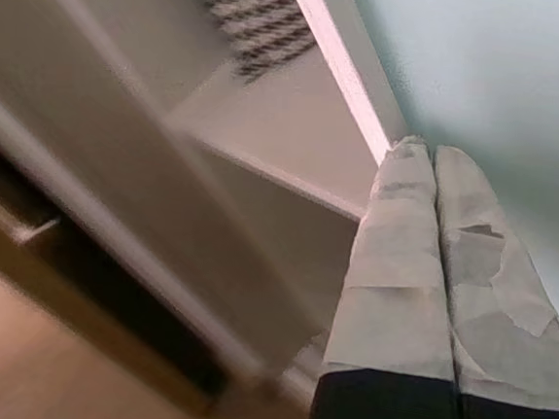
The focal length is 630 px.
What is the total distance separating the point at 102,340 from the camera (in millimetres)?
893

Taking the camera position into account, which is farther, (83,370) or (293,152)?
(83,370)

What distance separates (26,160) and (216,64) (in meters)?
0.220

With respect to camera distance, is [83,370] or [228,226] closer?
[228,226]

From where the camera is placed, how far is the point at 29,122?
647 millimetres

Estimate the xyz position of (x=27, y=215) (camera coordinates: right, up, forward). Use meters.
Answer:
(-0.308, -0.007, 0.828)

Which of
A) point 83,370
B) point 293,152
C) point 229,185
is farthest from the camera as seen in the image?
point 83,370

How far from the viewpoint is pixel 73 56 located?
631mm

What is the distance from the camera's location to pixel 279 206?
830 mm

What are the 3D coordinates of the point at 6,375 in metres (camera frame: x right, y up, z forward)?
(-0.554, -0.342, 1.382)

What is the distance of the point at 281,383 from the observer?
0.995 meters

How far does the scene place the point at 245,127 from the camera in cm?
61.8

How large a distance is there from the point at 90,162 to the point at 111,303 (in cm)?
28.9

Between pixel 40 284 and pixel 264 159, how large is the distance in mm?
384

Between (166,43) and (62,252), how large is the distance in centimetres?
34.5

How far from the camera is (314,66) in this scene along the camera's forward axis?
617 millimetres

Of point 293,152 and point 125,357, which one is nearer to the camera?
point 293,152

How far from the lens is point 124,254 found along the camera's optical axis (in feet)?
2.591

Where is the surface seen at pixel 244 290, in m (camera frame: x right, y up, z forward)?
(-0.045, -0.110, 0.869)

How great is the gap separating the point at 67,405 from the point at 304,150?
35.59 inches

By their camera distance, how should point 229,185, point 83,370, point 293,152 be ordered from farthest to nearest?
point 83,370
point 229,185
point 293,152

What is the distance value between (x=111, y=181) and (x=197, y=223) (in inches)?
4.77

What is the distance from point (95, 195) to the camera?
71.8 centimetres
